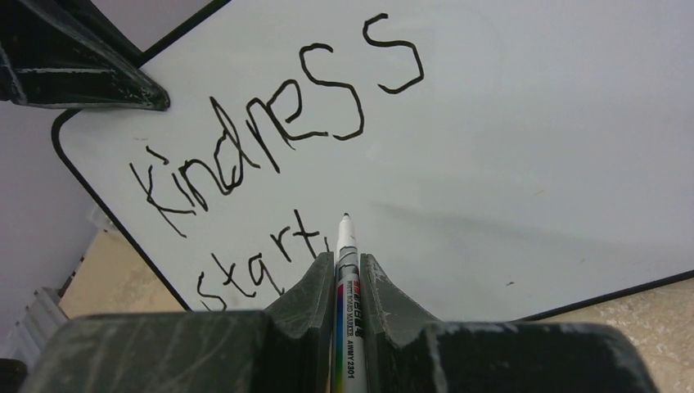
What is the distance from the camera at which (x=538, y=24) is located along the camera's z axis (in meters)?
0.19

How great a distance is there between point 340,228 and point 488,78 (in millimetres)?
122

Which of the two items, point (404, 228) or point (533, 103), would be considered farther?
point (404, 228)

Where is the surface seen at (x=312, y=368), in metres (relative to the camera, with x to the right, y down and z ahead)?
(-0.008, 0.031, 0.066)

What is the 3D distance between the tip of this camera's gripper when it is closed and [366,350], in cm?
6.1

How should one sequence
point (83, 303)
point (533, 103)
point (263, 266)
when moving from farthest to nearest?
point (83, 303)
point (263, 266)
point (533, 103)

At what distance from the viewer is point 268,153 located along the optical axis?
0.797ft

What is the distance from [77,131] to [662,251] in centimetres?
41.5

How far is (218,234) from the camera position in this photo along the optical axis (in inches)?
10.87

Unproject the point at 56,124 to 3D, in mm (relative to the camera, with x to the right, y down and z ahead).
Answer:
(-215, -56, 255)

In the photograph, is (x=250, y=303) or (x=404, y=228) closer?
(x=404, y=228)

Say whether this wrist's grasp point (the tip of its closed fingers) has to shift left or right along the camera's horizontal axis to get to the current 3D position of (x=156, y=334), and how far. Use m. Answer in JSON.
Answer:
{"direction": "left", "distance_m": 0.016}

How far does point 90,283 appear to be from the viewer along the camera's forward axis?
1.949 ft

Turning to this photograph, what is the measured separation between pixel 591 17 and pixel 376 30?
113mm

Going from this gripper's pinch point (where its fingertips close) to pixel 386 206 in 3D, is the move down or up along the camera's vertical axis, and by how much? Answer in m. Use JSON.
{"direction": "up", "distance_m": 0.023}

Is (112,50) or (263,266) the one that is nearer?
(112,50)

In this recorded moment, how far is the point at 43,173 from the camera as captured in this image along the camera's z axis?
61.1 centimetres

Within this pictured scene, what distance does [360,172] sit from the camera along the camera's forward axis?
0.24m

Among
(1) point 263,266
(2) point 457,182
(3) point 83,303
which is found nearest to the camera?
(2) point 457,182

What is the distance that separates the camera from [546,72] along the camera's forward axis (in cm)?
19.9

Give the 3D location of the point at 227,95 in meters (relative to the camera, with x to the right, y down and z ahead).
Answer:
(-0.082, -0.069, 0.230)

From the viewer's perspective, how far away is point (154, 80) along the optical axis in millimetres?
232

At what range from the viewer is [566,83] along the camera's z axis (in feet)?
0.66

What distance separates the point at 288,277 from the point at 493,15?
22.6 cm

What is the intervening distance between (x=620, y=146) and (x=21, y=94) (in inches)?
14.25

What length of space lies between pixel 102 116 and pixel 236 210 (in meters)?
0.11

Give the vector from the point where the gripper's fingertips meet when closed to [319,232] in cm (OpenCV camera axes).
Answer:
(-2.3, -0.4, 11.4)
